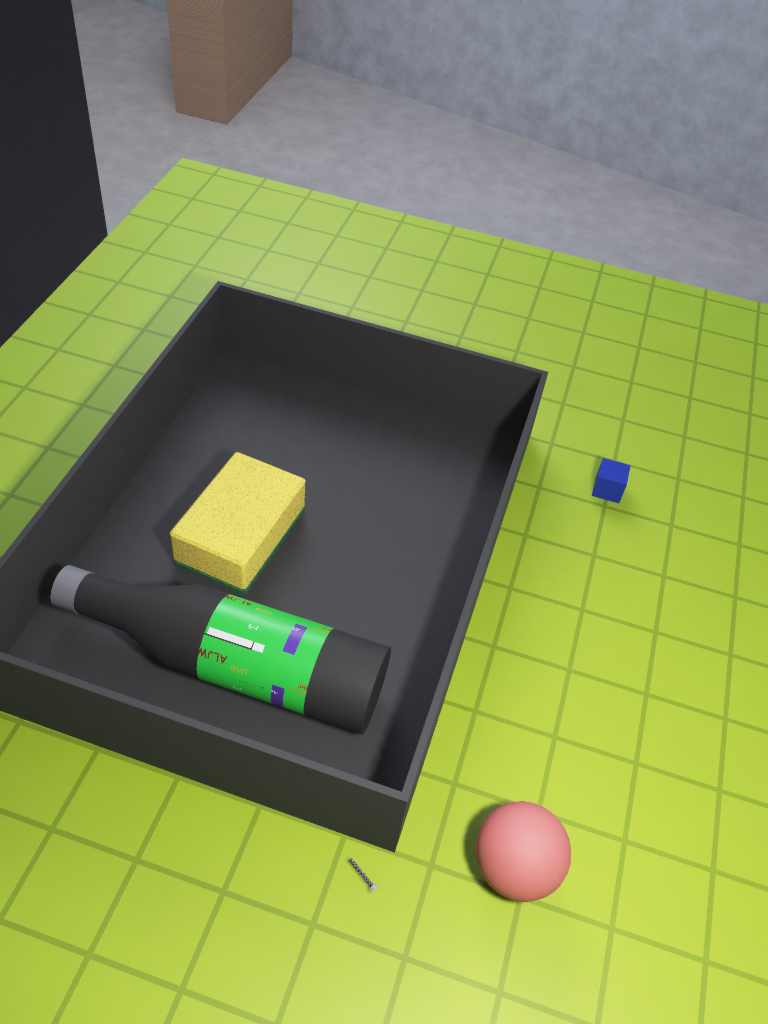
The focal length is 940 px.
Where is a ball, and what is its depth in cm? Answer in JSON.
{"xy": [523, 851], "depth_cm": 53.6}
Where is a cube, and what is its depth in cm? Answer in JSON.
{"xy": [611, 480], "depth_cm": 78.0}
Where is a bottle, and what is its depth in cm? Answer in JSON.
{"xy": [239, 645], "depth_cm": 60.4}
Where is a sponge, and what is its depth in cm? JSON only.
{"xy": [238, 522], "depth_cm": 69.4}
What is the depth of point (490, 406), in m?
0.83
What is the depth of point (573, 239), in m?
2.67
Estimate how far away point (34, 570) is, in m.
0.65
